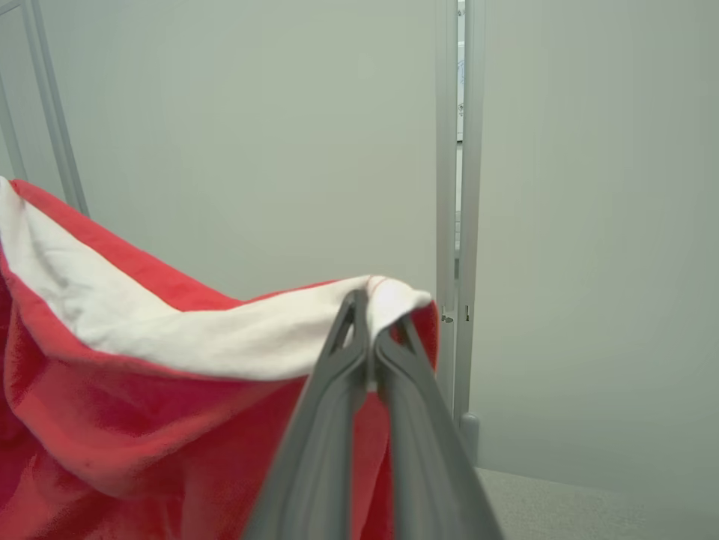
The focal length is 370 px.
### Can you tell me whether the surface at (482, 236) or the surface at (75, 143) is closer to the camera? Reply in plain English.
Checking the surface at (482, 236) against the surface at (75, 143), the one with less depth is the surface at (482, 236).

### How far does the camera sit from the surface at (636, 207)? (Unit: inches) Reply in plain English.
Measured from the camera, the surface at (636, 207) is 23.7 inches away.

### Depth estimate for the surface at (341, 151), please. (Unit: inches) Reply in plain English.
From the viewpoint of this photo, the surface at (341, 151) is 28.8 inches away.

### Length of the straight line joining the surface at (482, 236) and the surface at (89, 49)? (Unit: inches) Reply in plain English.
The straight-line distance between the surface at (482, 236) and the surface at (89, 49) is 39.3 inches.

### Pick the nearer of the surface at (460, 197) and the surface at (141, 118). Reply in plain English.
Comparing the surface at (460, 197) and the surface at (141, 118), the smaller distance from the camera belongs to the surface at (460, 197).

